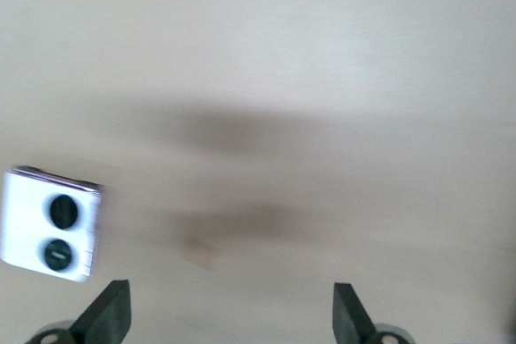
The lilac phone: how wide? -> About 8.0 centimetres.
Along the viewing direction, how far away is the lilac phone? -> About 29.4 centimetres.
